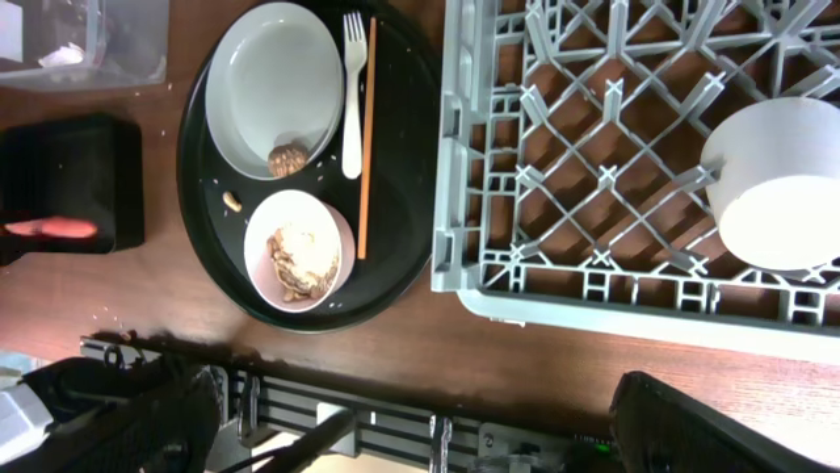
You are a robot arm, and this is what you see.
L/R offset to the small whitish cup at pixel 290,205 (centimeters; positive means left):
+13.2
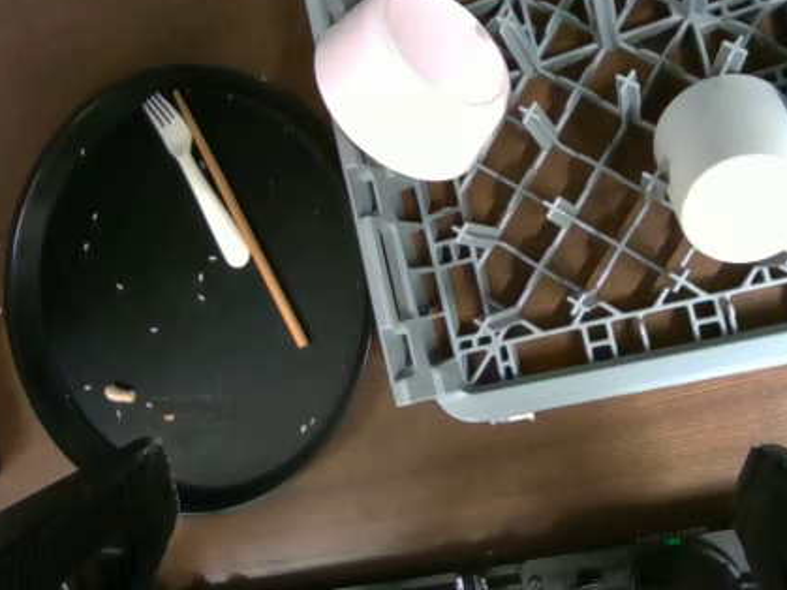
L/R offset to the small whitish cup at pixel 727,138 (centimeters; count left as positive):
-12.5
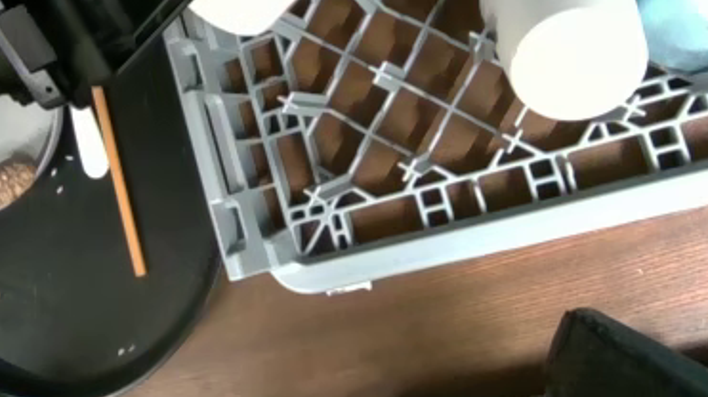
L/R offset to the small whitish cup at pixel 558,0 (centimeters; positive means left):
-13.0
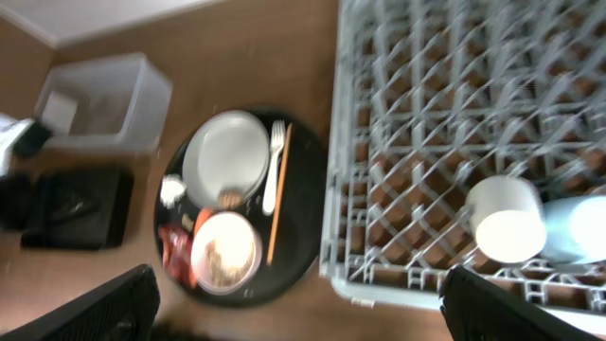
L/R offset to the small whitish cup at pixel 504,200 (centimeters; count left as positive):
-21.2
